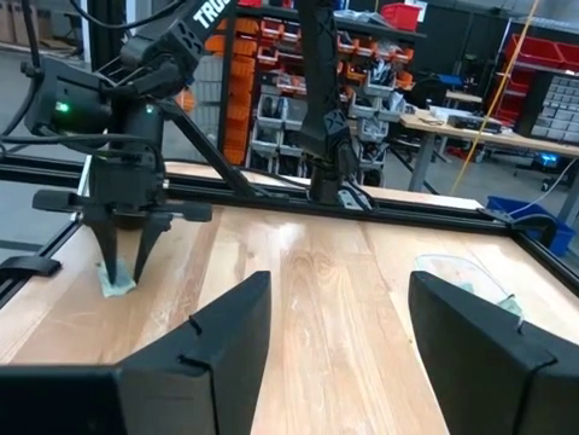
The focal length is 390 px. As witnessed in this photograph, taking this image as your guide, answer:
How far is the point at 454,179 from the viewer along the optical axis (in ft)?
11.891

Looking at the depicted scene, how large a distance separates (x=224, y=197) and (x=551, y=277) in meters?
0.546

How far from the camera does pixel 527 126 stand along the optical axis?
2357 mm

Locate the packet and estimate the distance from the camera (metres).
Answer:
[118,284], 0.440 metres

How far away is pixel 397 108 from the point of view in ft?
7.067

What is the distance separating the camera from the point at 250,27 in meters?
2.231

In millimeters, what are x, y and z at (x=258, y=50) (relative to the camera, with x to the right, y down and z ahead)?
(-174, -958, 2243)

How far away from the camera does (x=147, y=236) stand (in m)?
0.438

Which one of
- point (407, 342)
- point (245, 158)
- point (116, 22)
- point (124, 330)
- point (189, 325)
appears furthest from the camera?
point (245, 158)

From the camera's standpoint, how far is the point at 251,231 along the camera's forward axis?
603 millimetres

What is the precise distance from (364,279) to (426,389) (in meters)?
0.180

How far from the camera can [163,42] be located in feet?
1.338

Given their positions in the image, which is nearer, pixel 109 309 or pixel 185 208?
pixel 109 309

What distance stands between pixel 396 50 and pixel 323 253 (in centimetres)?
185.8

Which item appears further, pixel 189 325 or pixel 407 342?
pixel 407 342

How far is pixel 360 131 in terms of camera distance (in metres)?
2.206

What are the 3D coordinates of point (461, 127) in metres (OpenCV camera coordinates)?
(1.018, -0.531, 2.272)

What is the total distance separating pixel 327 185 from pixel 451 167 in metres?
3.755
